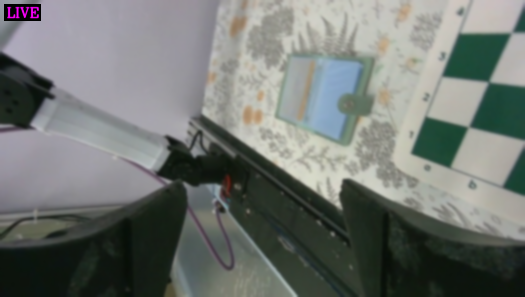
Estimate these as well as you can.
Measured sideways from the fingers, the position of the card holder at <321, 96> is 2.9 inches to the right.
